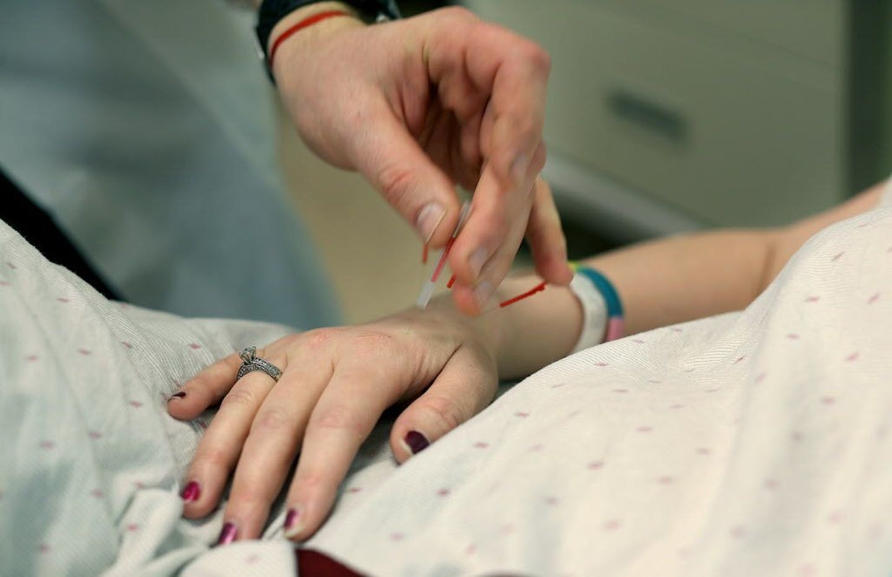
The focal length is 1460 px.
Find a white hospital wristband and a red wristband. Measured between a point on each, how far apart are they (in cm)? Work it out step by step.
White hospital wristband: pixel (590, 312), depth ≈ 74.4 cm
Red wristband: pixel (301, 26), depth ≈ 76.1 cm
Difference across the image ≈ 21.0 cm
Depth difference = 76.1 − 74.4 = 1.7 cm
Distance = √(difference across the image² + depth difference²) = √(21.0² + 1.7²) = 21.1 cm
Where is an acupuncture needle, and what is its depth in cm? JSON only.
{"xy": [441, 260], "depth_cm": 64.6}
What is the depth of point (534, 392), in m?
0.576
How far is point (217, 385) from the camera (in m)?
0.606
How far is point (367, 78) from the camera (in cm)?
69.3
